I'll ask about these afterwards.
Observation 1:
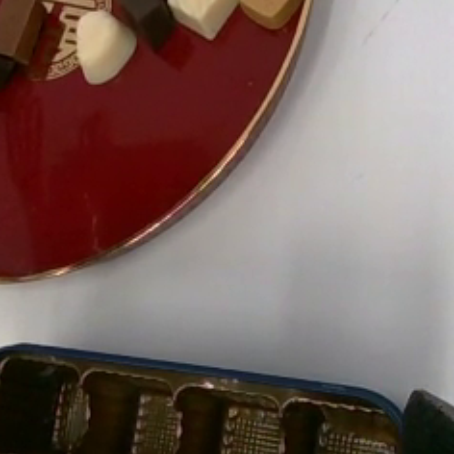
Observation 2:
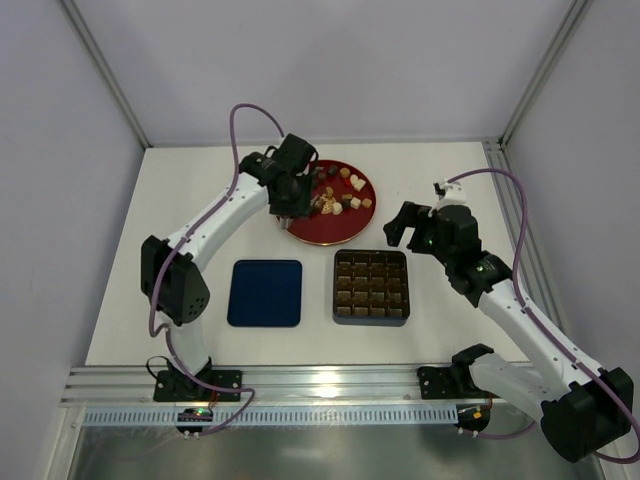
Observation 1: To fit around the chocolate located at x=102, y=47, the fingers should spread 2.9 centimeters.
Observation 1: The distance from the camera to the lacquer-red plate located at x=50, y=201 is 38.7 centimeters.
